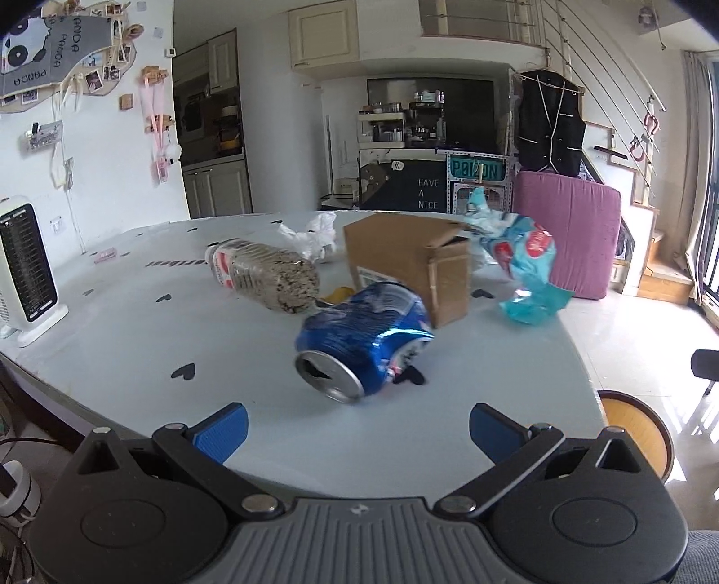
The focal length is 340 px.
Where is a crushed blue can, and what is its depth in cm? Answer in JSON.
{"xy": [355, 345], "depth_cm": 21.2}
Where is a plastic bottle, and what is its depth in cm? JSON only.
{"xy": [273, 276], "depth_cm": 32.4}
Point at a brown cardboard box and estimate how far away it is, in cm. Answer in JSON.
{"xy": [420, 252], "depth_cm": 28.7}
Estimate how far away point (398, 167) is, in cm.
205.0
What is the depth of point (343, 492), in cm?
17.5
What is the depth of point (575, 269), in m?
1.762
